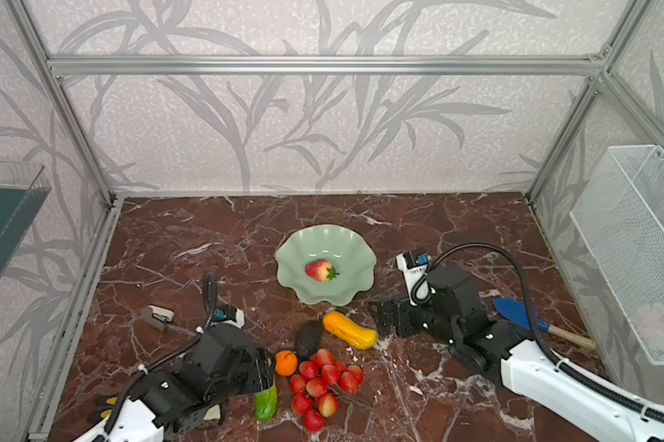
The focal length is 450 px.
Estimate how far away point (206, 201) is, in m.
1.232
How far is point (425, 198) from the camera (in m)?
1.237
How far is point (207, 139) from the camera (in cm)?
114.0
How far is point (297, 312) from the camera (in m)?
1.005
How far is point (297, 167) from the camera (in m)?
1.216
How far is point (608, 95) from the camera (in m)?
0.968
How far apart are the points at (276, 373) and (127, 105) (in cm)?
70.5
